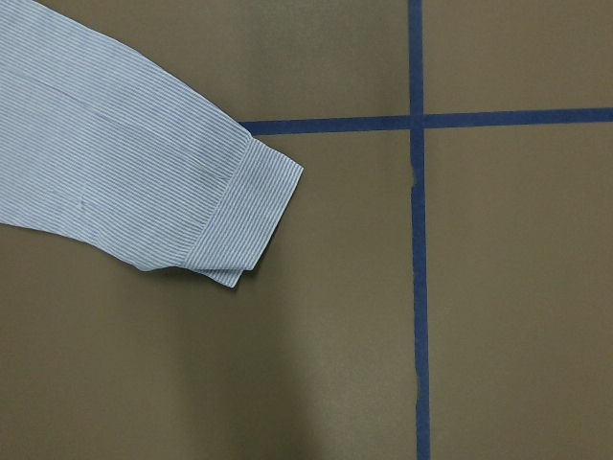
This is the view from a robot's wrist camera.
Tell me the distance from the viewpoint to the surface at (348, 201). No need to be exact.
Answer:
32 cm.
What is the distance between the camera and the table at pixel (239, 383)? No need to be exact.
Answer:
33 cm.
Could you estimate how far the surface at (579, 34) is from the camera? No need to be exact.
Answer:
31 cm.
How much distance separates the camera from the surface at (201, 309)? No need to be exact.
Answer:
33 cm.
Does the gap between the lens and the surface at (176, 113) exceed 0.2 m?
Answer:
Yes.
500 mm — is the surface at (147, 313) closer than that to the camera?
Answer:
Yes.
